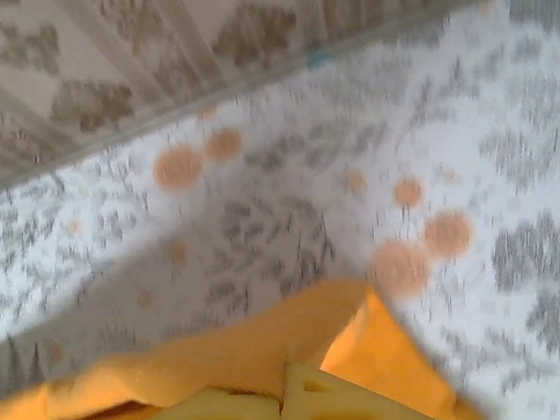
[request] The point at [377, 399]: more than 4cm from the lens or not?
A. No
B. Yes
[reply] B
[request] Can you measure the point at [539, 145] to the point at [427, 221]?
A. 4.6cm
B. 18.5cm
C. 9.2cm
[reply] C
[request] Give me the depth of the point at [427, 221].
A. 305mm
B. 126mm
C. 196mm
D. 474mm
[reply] A
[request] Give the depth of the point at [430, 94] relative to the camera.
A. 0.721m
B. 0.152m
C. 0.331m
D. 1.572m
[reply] C
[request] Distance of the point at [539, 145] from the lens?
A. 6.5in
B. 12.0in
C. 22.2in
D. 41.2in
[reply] B
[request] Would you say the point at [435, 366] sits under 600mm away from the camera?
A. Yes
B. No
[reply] A
